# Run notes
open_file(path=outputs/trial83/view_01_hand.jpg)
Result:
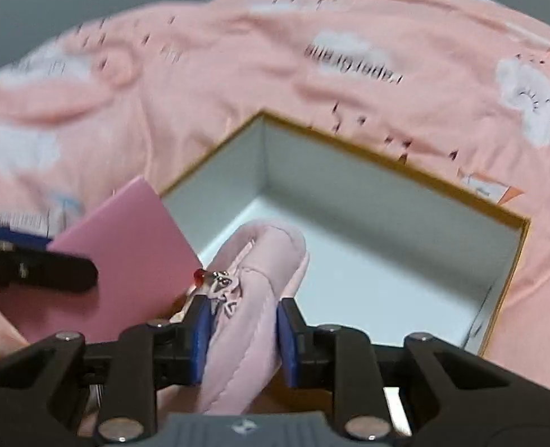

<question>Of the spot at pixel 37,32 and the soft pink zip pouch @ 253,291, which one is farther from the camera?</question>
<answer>spot at pixel 37,32</answer>
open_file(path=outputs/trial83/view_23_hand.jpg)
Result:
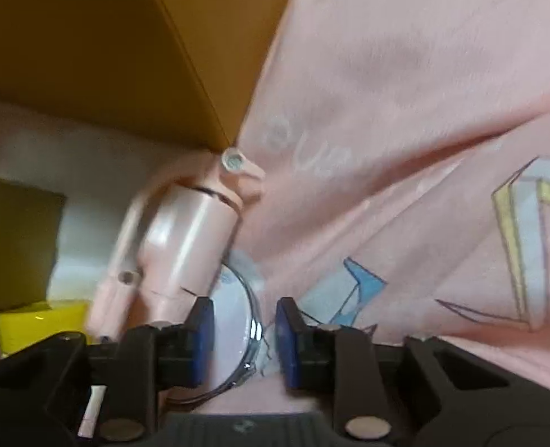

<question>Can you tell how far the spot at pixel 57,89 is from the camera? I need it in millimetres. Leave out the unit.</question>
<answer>168</answer>
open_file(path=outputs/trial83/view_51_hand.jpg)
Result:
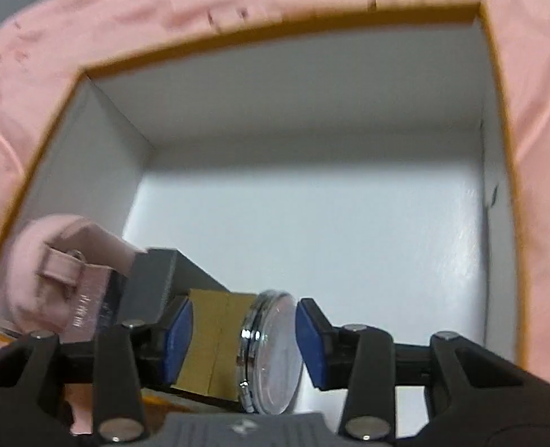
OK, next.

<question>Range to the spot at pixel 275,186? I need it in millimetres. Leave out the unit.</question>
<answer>321</answer>
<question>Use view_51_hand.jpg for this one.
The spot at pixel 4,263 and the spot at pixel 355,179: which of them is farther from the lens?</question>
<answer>spot at pixel 355,179</answer>
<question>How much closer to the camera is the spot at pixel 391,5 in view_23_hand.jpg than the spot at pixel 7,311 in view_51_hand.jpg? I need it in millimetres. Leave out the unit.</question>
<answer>46</answer>
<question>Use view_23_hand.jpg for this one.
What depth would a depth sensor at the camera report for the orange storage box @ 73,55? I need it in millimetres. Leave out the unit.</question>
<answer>131</answer>
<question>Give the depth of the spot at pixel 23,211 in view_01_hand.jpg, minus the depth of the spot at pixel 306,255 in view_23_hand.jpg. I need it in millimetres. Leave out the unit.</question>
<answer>205</answer>
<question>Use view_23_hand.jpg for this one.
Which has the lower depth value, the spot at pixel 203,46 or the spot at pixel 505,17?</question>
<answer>spot at pixel 203,46</answer>
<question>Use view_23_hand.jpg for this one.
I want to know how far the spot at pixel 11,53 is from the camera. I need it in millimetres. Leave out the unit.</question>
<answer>141</answer>
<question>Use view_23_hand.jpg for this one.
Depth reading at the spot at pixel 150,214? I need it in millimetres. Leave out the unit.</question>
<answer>170</answer>
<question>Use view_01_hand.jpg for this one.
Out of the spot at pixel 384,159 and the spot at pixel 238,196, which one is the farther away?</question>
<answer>spot at pixel 238,196</answer>
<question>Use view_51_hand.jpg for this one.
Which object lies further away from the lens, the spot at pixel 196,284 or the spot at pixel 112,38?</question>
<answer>spot at pixel 112,38</answer>
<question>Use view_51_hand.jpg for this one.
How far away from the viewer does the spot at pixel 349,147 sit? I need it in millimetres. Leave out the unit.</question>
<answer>312</answer>
